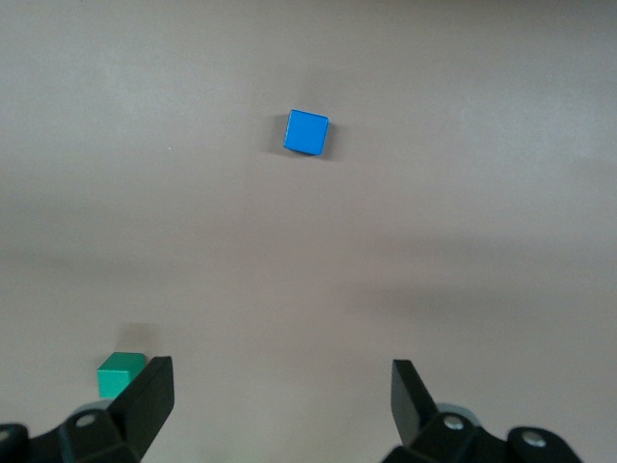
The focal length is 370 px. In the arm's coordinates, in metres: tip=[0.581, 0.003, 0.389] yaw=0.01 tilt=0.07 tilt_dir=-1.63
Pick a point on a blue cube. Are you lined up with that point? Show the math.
Blue cube: pixel (306, 132)
Where the gripper would land: (302, 223)
Error right in the picture ≈ 0.007 m
Error up in the picture ≈ 0.126 m
Picture right, in the arm's axes = (cos(yaw), sin(yaw)) = (cos(0.01), sin(0.01)) = (1.000, 0.010)
Picture up, in the arm's axes = (-sin(yaw), cos(yaw)) = (-0.010, 1.000)
Move = error right × picture right + error up × picture up = 0.007 × (1.000, 0.010) + 0.126 × (-0.010, 1.000) = (0.006, 0.126) m
Target = tip + move = (0.581, 0.003) + (0.006, 0.126) = (0.587, 0.129) m
Distance to move = √(0.006² + 0.126²) = 0.126 m
Lined up (within 0.02 m)? 0.126 ≥ 0.02, so no
